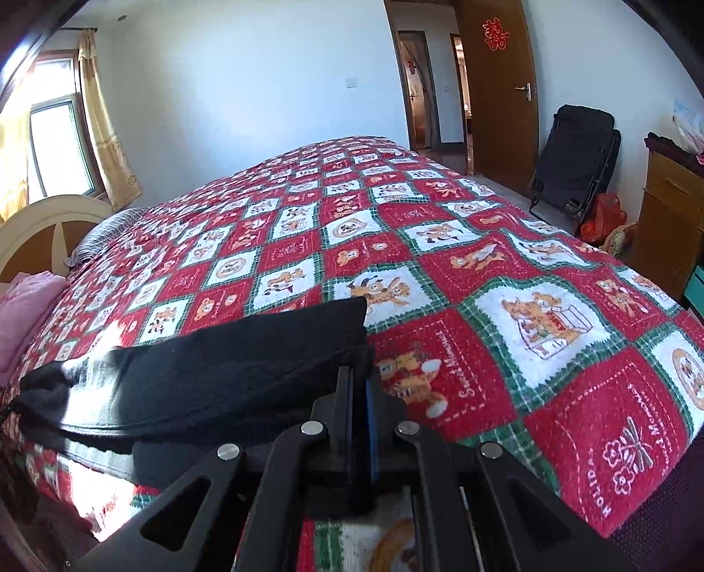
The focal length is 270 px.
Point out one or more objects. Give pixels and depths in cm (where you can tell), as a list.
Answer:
- red double-happiness paper sign (494, 32)
- bedspread (505, 263): 19.0 cm
- open wooden door (492, 88): 160.1 cm

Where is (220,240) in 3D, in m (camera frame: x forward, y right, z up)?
(0.487, -0.270, 0.125)

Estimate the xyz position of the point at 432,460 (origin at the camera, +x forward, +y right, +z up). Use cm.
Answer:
(6.0, 2.0, -4.2)

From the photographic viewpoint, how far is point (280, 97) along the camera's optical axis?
172.0cm

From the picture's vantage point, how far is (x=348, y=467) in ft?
0.206

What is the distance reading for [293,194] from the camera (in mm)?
607

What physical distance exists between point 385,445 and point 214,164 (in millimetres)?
2622

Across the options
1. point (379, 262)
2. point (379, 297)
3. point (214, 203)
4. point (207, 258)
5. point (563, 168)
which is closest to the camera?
point (379, 297)

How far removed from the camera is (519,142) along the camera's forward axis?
5.436ft

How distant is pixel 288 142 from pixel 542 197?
2.073m

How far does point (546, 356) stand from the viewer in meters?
0.110

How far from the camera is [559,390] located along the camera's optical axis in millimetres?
92

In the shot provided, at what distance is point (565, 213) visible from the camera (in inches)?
50.91

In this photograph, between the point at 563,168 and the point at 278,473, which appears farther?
the point at 563,168

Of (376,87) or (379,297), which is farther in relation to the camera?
(376,87)

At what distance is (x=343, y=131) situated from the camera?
201.0 centimetres

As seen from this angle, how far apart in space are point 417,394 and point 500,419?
0.044m

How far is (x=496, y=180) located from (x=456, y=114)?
1.972m
